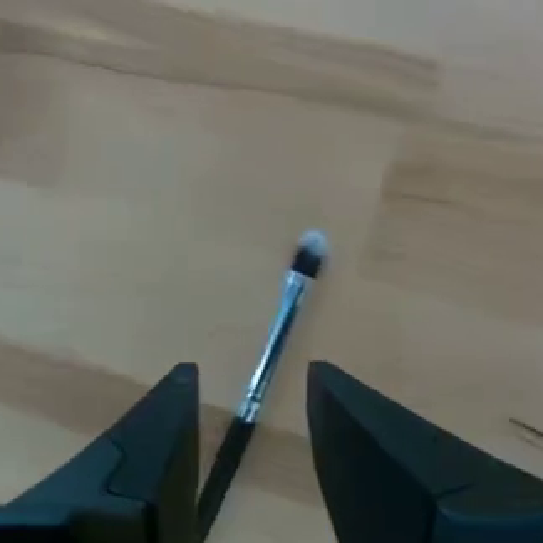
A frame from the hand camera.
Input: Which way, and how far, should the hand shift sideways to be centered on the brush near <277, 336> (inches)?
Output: Right 0.3 inches
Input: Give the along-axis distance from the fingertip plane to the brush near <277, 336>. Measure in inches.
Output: Approximately 1.4 inches
